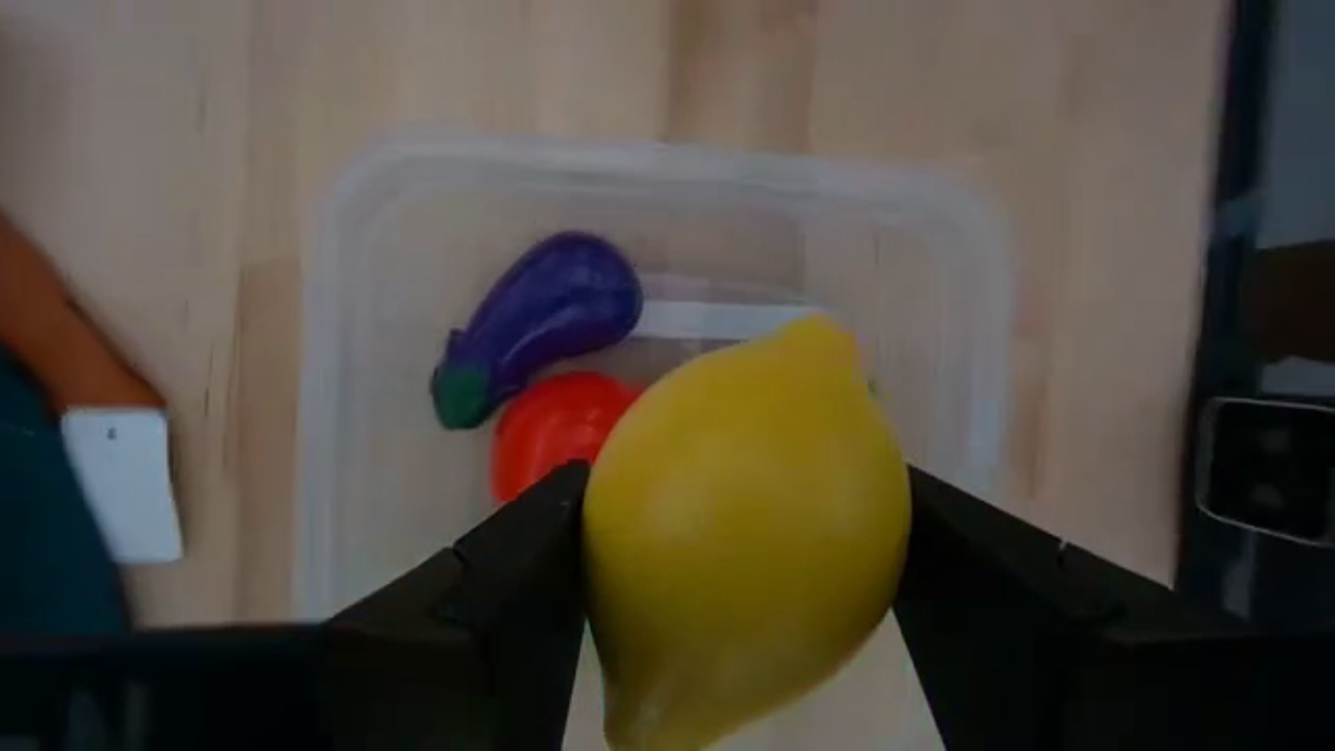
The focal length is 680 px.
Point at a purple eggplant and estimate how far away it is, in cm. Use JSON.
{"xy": [557, 311], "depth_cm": 19.5}
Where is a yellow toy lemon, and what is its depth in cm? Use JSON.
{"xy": [747, 493], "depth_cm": 7.8}
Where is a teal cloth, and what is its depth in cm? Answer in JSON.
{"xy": [63, 595], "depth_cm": 21.1}
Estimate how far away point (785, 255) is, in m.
0.233
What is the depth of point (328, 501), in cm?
22.3
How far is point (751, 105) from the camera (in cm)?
23.0
